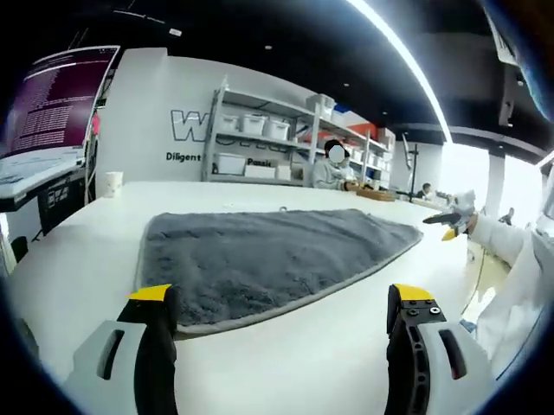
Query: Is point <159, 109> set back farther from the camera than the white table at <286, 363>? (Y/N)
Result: Y
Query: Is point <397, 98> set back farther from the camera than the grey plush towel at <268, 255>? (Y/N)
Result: Y
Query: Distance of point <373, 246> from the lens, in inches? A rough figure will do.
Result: Point <373, 246> sits about 13 inches away.
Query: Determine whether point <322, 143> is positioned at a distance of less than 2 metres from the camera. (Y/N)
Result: N
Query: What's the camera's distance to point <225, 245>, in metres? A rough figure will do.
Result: Estimated at 0.27 metres.
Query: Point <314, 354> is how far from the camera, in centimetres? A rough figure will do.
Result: Around 11 centimetres.
